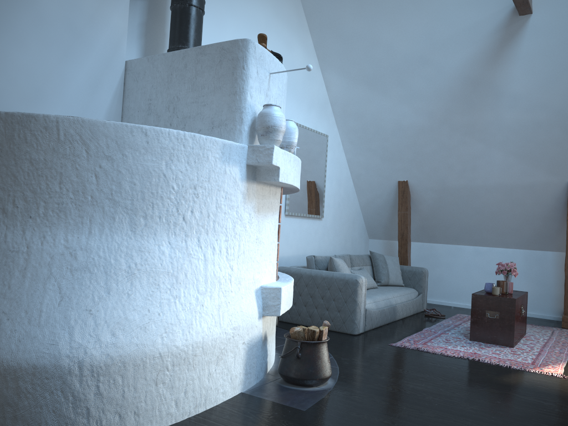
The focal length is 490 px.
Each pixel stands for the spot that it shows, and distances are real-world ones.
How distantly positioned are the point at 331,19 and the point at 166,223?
14.8 feet

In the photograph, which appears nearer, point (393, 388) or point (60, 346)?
point (60, 346)

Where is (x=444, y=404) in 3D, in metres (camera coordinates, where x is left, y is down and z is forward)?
(-1.02, 1.22, 3.14)

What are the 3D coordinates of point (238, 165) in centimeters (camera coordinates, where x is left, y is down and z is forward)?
(29, -31, 317)

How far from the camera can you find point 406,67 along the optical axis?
624 cm

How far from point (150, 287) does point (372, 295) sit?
11.8 feet

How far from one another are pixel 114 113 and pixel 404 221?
4.85 m

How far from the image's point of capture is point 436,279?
7.78 metres

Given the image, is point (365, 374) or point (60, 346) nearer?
point (60, 346)

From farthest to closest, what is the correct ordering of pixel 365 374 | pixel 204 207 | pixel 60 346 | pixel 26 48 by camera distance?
pixel 365 374 → pixel 26 48 → pixel 204 207 → pixel 60 346

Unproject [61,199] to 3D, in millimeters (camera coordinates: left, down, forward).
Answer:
(1177, -69, 2607)

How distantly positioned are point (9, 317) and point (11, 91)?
5.25 feet

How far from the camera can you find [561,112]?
18.8 ft

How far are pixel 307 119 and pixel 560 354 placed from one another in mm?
3971

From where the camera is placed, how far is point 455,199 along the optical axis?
7.14 metres

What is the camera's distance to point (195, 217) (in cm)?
292

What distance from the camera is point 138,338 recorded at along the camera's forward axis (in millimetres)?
2448

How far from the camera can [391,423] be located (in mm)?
2775

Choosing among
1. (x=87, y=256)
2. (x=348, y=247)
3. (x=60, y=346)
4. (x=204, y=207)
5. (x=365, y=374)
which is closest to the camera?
(x=60, y=346)

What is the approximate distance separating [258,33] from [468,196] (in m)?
3.70

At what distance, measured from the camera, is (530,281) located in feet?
23.1

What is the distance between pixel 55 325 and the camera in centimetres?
230
